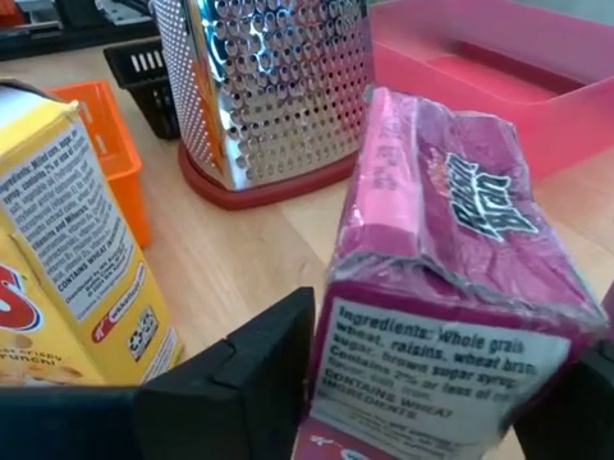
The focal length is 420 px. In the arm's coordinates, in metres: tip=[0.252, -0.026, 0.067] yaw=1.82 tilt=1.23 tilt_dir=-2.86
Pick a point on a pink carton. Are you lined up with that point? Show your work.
Pink carton: at (457, 276)
Going straight down, the gripper lands at: (394, 303)
Gap right in the picture ≈ 0.009 m
Gap up in the picture ≈ -0.027 m (measured parallel to the ground, though from here the point appears above the landing spot)
Picture right, in the arm's axes = (cos(yaw), sin(yaw)) = (cos(1.82), sin(1.82)) = (-0.247, 0.969)
Picture up, in the arm's axes = (-sin(yaw), cos(yaw)) = (-0.969, -0.247)
Move = gap right × picture right + gap up × picture up = 0.009 × (-0.247, 0.969) + (-0.027) × (-0.969, -0.247) = (0.024, 0.015) m
Target = tip + move = (0.252, -0.026) + (0.024, 0.015) = (0.276, -0.011) m
Length of the move = √(0.024² + 0.015²) = 0.028 m
Lined up (within 0.02 m)? 0.028 ≥ 0.02, so no
